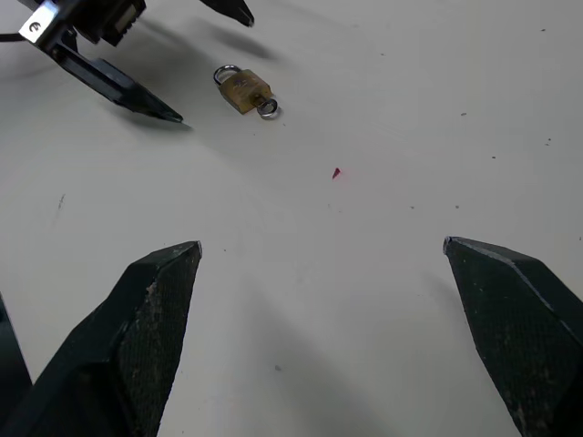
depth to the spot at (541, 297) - 7cm
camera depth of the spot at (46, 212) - 20cm
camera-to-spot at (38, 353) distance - 15cm
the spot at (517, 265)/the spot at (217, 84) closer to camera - the spot at (517, 265)
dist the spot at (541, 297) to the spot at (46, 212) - 22cm
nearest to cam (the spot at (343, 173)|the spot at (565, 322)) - the spot at (565, 322)
